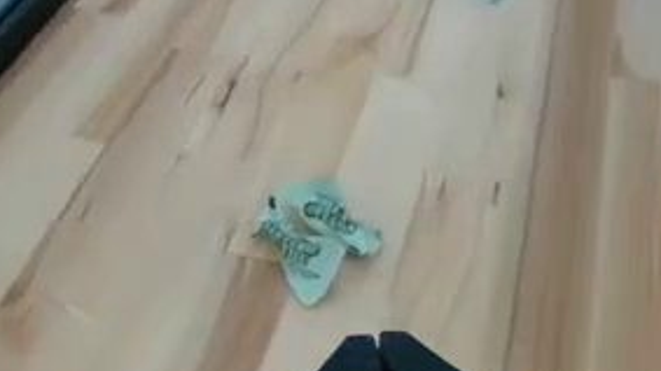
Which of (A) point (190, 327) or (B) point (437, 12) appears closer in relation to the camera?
(A) point (190, 327)

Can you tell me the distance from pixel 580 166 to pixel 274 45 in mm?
200

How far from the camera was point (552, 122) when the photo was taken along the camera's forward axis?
0.417 metres

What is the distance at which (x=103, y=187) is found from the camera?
0.397m

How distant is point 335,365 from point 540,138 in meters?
0.339

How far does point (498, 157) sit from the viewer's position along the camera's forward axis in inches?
15.75

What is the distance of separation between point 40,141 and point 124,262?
111mm

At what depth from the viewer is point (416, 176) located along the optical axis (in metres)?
0.393

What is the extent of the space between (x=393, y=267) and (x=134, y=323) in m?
0.121

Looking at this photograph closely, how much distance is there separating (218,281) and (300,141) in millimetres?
101

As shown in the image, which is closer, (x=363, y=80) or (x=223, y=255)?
(x=223, y=255)

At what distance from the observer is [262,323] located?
33.2cm

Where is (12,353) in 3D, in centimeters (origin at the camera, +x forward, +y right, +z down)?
(32.6, -14.0, 7.4)

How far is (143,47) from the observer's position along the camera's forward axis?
48.5 centimetres

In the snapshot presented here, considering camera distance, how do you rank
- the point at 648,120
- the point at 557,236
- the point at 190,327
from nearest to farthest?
the point at 190,327
the point at 557,236
the point at 648,120

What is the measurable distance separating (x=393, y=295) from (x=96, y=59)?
0.256 metres

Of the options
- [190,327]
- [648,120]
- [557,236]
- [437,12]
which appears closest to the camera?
[190,327]

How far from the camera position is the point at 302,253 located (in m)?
0.347

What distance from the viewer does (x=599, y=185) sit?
38.3 cm

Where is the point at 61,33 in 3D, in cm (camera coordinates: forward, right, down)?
(50.0, -17.7, -9.9)

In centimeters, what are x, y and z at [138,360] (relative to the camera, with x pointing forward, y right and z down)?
(32.1, -8.3, 7.6)

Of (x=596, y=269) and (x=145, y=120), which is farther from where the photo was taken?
(x=145, y=120)

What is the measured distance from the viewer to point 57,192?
15.56 inches
